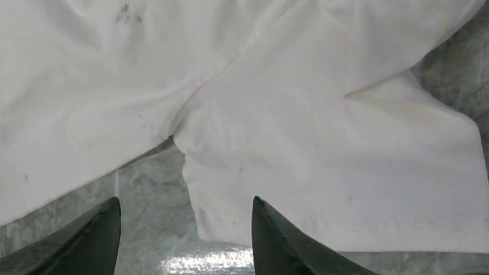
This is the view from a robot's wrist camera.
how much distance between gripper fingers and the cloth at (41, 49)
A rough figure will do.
0.28m
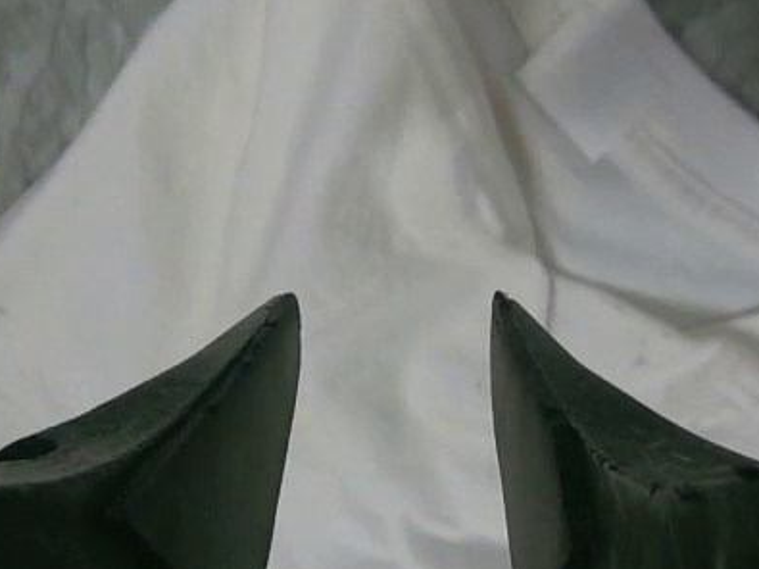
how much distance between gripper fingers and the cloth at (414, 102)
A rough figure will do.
0.08m
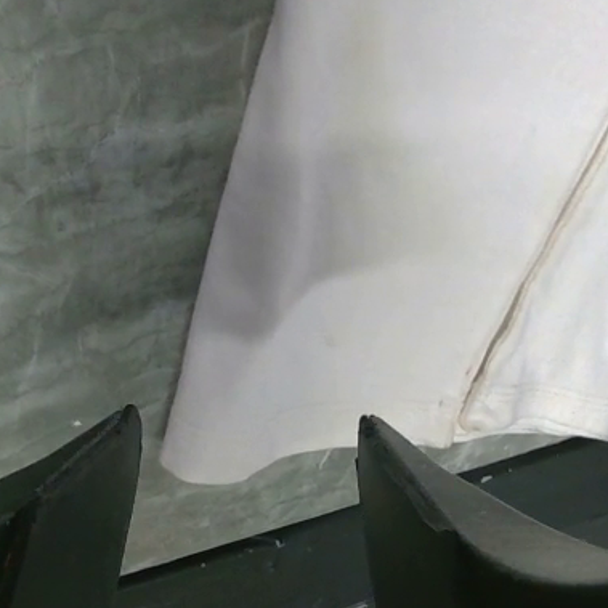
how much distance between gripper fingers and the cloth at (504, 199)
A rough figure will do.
0.12m
